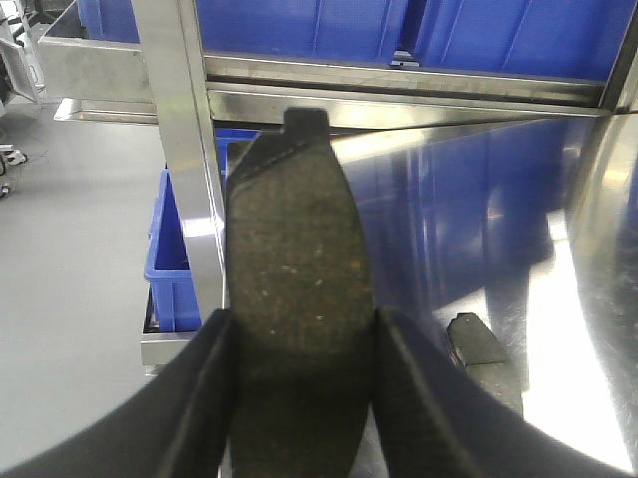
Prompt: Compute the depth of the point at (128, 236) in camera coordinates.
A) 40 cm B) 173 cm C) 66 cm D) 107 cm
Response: B

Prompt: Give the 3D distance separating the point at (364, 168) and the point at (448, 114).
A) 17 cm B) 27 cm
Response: A

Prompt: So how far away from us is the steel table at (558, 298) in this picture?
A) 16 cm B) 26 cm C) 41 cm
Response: C

